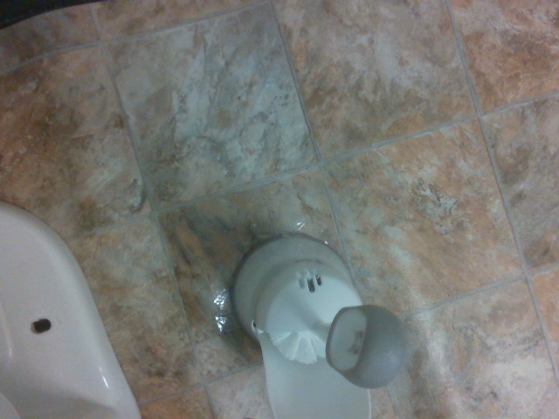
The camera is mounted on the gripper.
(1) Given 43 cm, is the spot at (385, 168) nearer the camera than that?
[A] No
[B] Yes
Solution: A
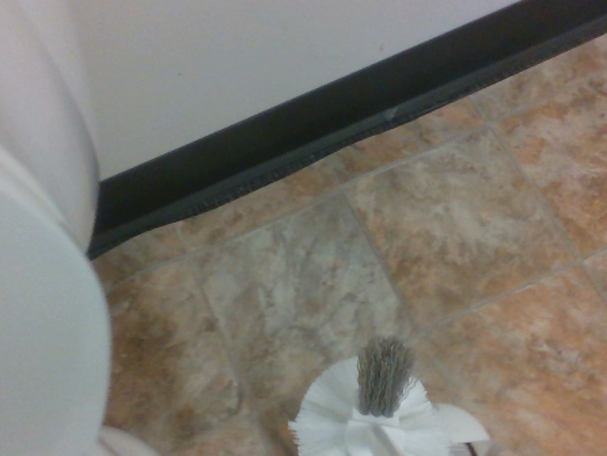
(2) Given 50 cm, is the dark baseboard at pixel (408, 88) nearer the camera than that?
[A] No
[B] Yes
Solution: A
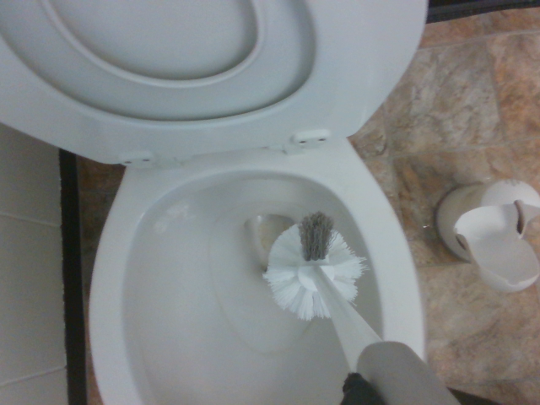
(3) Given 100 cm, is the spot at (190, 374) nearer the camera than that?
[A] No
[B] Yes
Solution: B
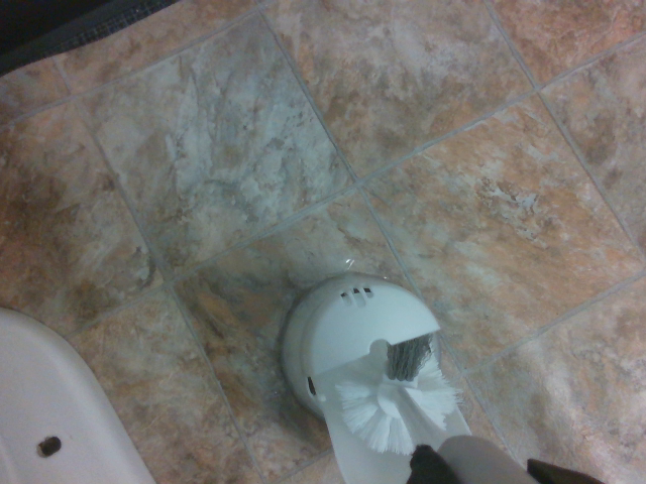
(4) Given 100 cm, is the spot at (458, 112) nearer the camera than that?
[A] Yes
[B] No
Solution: A
